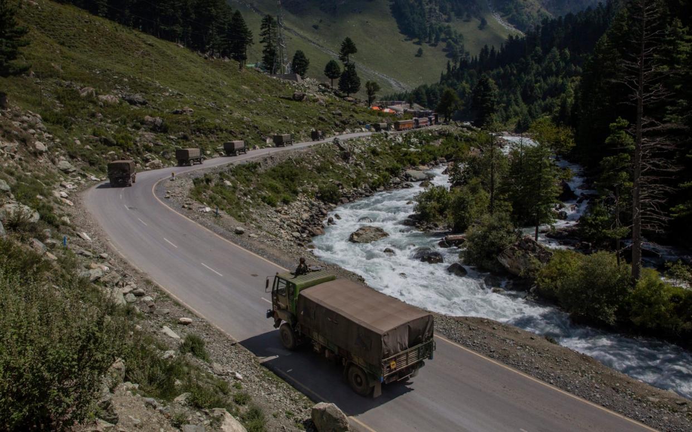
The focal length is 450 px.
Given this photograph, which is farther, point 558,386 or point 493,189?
point 493,189

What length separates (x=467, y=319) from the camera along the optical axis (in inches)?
917

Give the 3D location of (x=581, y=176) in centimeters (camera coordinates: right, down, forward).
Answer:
(3331, -562, 6328)

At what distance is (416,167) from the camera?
76.5 meters

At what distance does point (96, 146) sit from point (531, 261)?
1778 inches

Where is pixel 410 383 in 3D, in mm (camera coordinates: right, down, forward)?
(2371, 6117, 16375)

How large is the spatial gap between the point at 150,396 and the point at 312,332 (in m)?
6.41

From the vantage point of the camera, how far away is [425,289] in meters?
30.5

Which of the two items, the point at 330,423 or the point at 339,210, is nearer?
the point at 330,423

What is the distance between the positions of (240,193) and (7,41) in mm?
32195

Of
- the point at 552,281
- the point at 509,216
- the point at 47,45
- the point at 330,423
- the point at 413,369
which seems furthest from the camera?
the point at 47,45

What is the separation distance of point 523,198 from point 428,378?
30908 millimetres

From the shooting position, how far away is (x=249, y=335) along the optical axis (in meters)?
19.5

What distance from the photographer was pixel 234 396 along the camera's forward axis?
46.3 ft

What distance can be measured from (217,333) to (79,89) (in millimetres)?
54279

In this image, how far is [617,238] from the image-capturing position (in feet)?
96.5

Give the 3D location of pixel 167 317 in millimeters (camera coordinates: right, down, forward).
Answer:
(-7664, 4378, 19297)

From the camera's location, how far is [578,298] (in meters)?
25.0

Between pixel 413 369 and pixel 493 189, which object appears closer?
pixel 413 369

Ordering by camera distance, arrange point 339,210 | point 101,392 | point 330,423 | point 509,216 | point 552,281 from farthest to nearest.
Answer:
point 339,210 > point 509,216 > point 552,281 > point 330,423 > point 101,392

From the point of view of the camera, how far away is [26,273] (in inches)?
574

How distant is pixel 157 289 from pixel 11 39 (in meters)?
47.0

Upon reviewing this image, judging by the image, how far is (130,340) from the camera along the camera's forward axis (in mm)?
13750
